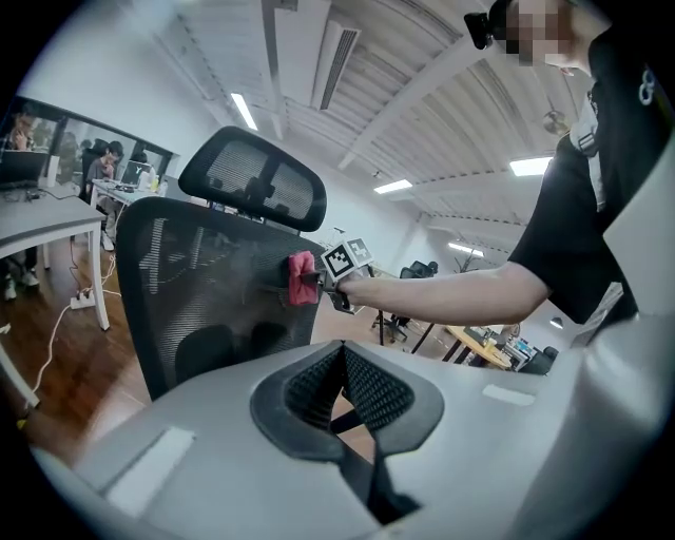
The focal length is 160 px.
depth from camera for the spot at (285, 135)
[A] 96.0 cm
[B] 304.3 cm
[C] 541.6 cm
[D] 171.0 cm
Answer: [B]
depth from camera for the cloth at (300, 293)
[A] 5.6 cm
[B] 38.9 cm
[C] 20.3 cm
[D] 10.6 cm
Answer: [B]
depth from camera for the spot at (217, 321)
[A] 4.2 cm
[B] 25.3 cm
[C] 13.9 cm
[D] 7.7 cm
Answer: [B]
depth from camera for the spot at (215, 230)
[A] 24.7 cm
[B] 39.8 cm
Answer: [A]
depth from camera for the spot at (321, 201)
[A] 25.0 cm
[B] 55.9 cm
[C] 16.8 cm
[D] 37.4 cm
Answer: [D]
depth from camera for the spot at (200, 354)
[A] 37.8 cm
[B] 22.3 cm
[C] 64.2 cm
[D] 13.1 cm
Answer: [B]
